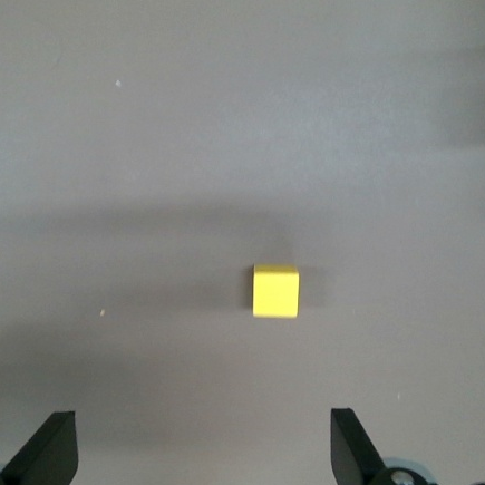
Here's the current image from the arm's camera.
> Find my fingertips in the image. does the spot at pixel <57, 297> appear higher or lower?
Higher
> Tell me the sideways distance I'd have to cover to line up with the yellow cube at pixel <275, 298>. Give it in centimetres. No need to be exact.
6 cm right
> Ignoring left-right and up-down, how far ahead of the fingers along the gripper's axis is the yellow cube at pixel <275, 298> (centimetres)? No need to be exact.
About 32 cm
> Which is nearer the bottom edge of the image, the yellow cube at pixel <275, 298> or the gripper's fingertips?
The gripper's fingertips
